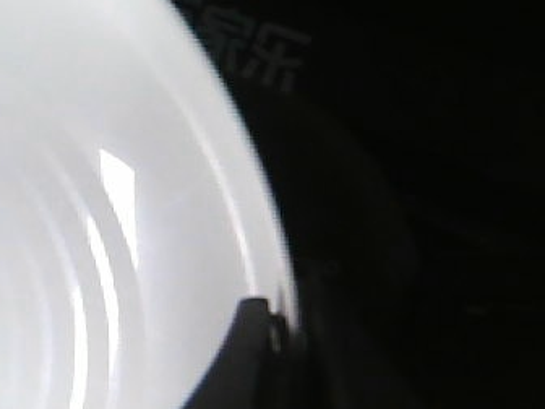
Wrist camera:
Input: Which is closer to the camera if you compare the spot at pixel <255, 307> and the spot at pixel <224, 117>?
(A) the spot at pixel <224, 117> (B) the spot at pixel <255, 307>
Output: (B) the spot at pixel <255, 307>
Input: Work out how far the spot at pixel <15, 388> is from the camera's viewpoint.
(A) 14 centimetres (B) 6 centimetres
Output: (A) 14 centimetres
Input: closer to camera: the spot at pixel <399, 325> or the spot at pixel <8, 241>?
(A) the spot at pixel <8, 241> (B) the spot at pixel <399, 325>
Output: (A) the spot at pixel <8, 241>
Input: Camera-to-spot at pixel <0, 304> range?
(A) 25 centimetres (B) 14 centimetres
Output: (B) 14 centimetres
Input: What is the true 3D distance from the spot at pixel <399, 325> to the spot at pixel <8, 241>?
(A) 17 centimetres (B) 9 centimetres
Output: (B) 9 centimetres
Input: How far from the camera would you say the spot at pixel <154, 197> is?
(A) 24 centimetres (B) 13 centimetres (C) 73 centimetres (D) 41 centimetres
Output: (B) 13 centimetres
